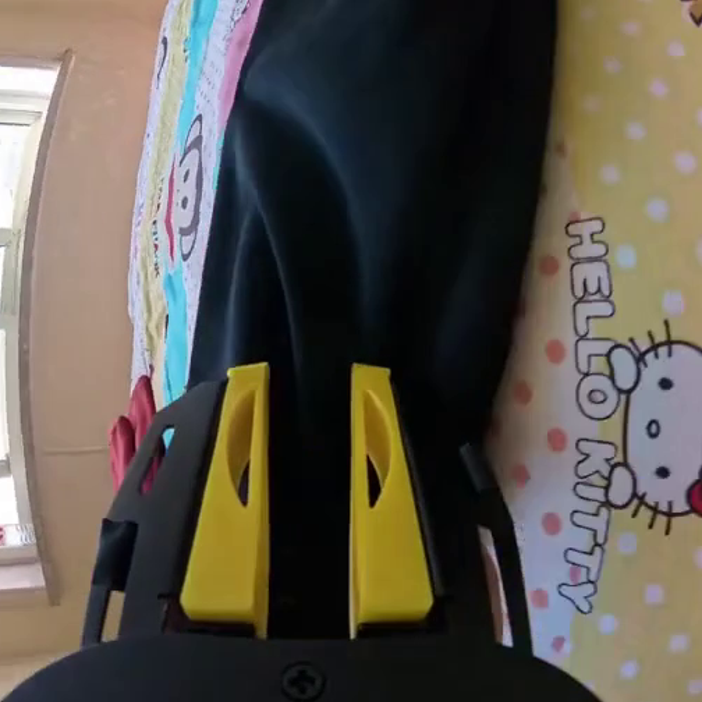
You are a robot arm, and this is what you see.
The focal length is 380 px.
Of pixel x=623, y=456 and pixel x=173, y=39, the camera is closer to pixel x=623, y=456.
Measured from the camera, pixel x=20, y=280 is 97.7cm away.
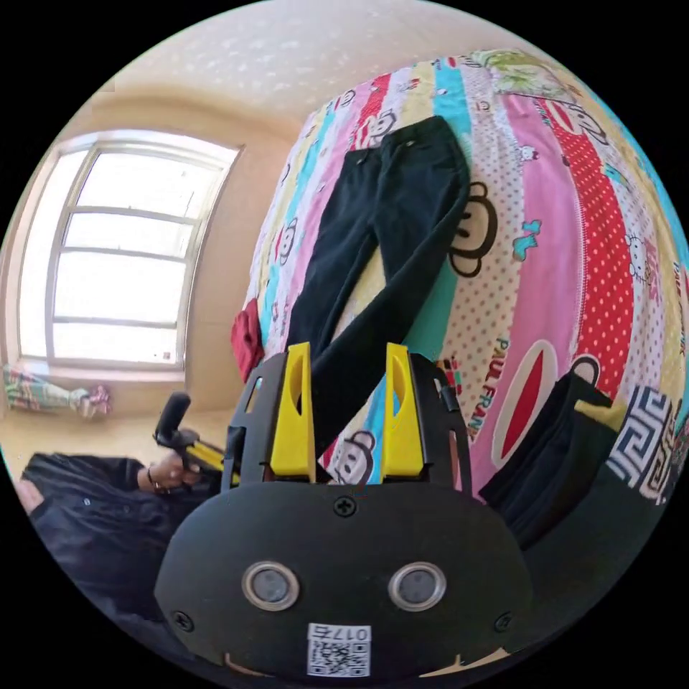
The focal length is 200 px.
Of pixel x=251, y=183 and pixel x=288, y=288, the camera is closer to pixel x=288, y=288.
Measured from the camera, pixel x=222, y=294 is 143.3cm away.
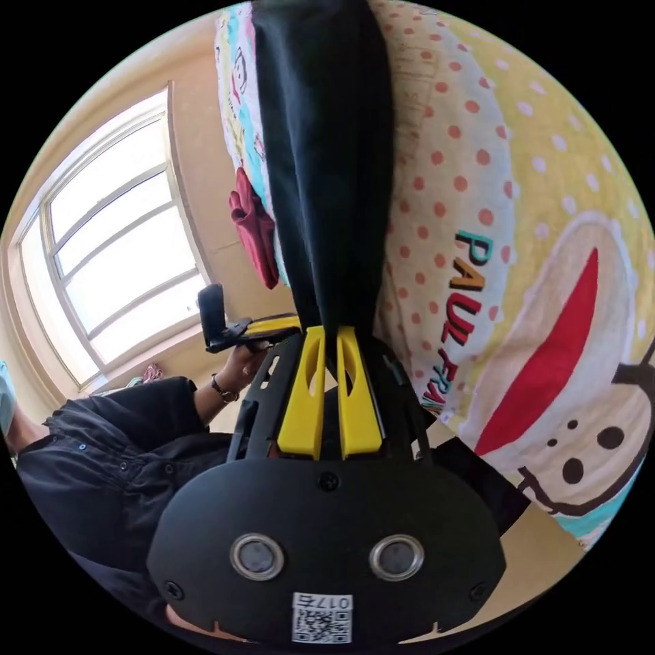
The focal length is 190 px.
Of pixel x=204, y=183 and pixel x=178, y=322, the camera is closer to pixel x=204, y=183.
Measured from the camera, pixel x=200, y=207 is 94.0cm away.
